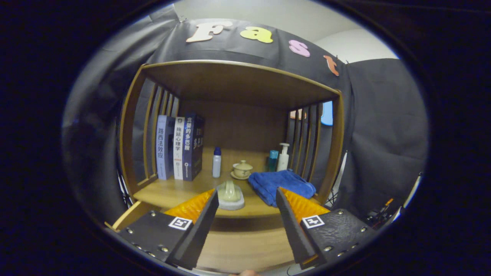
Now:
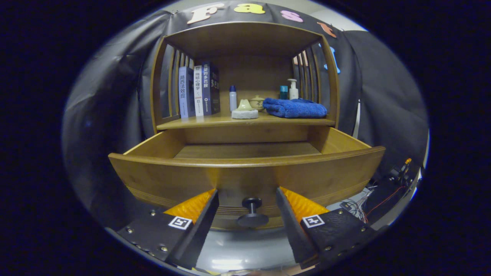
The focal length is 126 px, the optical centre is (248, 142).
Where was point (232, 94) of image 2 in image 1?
[216, 159]
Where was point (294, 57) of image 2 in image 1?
[292, 112]
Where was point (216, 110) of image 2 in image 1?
[197, 172]
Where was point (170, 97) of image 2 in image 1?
[146, 160]
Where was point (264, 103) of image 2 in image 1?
[251, 178]
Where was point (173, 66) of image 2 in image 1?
[150, 116]
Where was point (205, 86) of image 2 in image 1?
[187, 148]
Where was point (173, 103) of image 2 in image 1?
[149, 164]
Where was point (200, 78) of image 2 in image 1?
[182, 136]
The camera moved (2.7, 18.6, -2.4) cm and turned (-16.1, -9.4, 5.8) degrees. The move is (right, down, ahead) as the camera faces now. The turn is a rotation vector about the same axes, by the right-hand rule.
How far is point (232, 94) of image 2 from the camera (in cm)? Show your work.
Match in image 1: (216, 159)
Lens distortion: too large to triangulate
Depth by eye ≈ 51.1 cm
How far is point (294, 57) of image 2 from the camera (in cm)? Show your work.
Match in image 1: (292, 112)
Lens distortion: too large to triangulate
Depth by eye ≈ 49.8 cm
